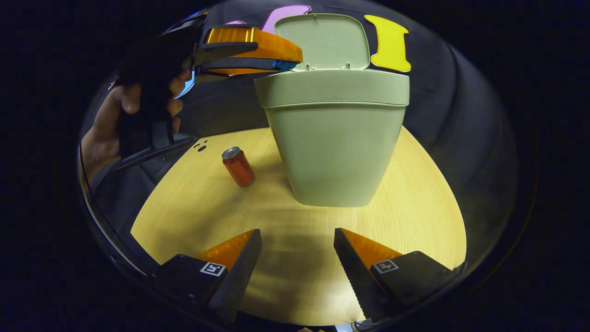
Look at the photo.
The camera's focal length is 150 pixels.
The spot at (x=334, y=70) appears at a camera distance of 10.9 cm.
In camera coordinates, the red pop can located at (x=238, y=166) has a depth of 36.1 cm.
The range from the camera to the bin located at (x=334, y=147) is 18.6 cm.
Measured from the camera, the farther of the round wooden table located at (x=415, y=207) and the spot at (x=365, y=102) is the round wooden table located at (x=415, y=207).
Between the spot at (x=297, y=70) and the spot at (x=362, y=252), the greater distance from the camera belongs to the spot at (x=297, y=70).
